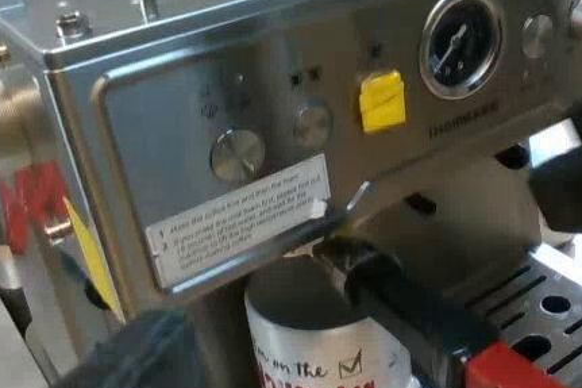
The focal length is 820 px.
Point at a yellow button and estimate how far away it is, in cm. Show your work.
Position in the image: (382, 91)
Endpoints: (377, 74), (387, 128)
Span in pixels = sqrt((387 - 377)**2 + (128 - 74)**2) = 55 px
Actual span ~ 2.1 cm
Distance from the camera = focal length * actual span / span in pixels = 820 * 2.1 / 55 = 31.3 cm
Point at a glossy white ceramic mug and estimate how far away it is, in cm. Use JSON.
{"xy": [338, 385], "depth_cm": 40.1}
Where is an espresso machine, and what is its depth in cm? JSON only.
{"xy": [251, 58], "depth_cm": 26.4}
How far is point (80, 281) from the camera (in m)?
0.39
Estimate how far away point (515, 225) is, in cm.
56.6
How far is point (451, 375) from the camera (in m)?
0.30
